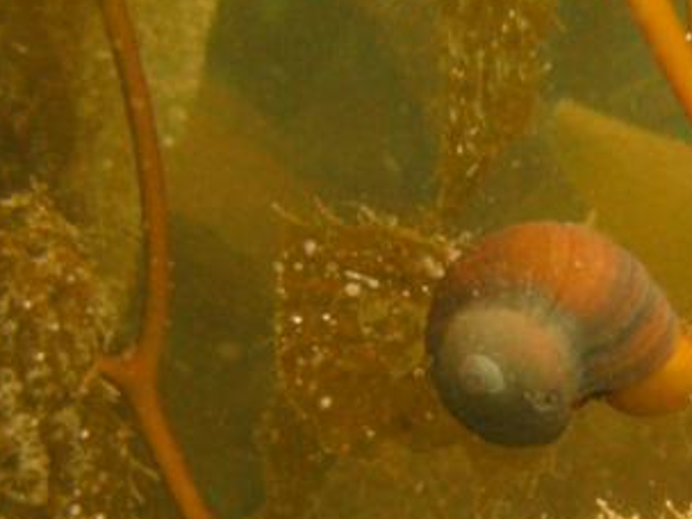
What's the depth to the snail shell seen at x=542, y=328? (in mm) 215mm
Please determine how far apart pixel x=479, y=30 and the snail shell seen at x=542, y=328 are. (in mm) 100mm
Estimate the camera's range to pixel x=372, y=251. (in mm) 284mm
the depth at pixel x=479, y=30? (in mm) 294mm
Guess how far pixel x=58, y=14 is from the lens. (in mm) 303mm
